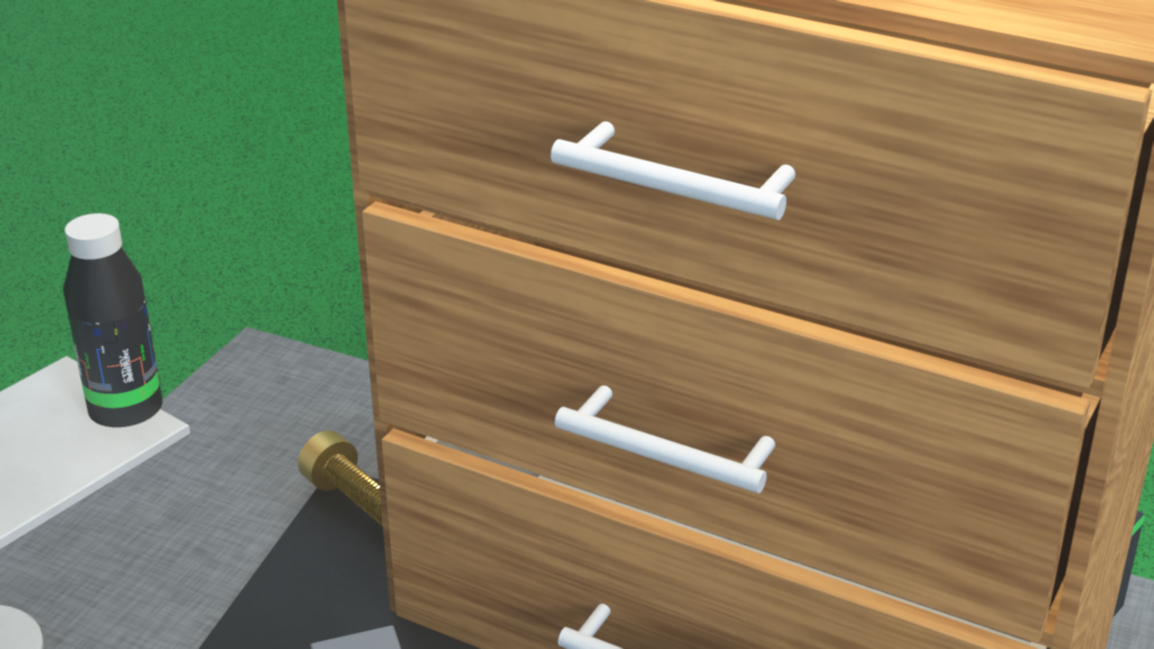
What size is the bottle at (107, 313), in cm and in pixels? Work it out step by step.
Physical span ≈ 13.3 cm
Opposite edges: (89, 214), (129, 426)
Apparent span = sqrt((129 - 89)^2 + (426 - 214)^2) = 216 px
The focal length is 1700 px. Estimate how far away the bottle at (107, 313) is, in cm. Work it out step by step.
Depth = focal length * physical span / apparent span = 1700 * 13.3 / 216 = 104.7 cm
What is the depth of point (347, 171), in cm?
296.8
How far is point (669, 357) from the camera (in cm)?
84.3
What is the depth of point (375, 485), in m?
1.138
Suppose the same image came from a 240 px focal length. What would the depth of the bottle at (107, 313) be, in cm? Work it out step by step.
Depth = focal length * physical span / apparent span = 240 * 13.3 / 216 = 14.8 cm
